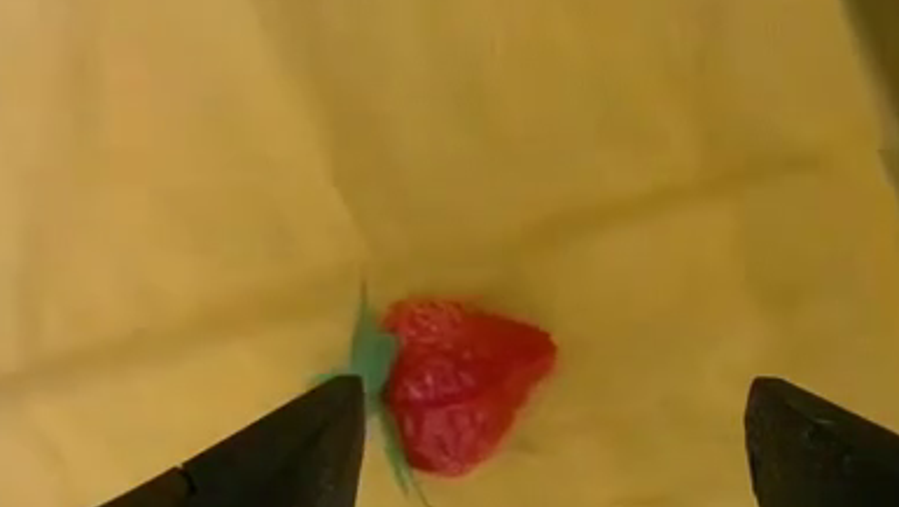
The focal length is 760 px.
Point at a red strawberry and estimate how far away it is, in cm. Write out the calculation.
Pixel: (475, 356)
Edges: (430, 470), (478, 309)
Size in pixels = √((478 - 430)² + (470 - 309)²) = 168 px
Actual size ≈ 3.1 cm
Depth = focal length × actual size / size in pixels = 760 × 3.1 / 168 = 14.0 cm
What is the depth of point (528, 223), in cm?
15.6
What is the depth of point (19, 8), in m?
0.16
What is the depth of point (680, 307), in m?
0.15
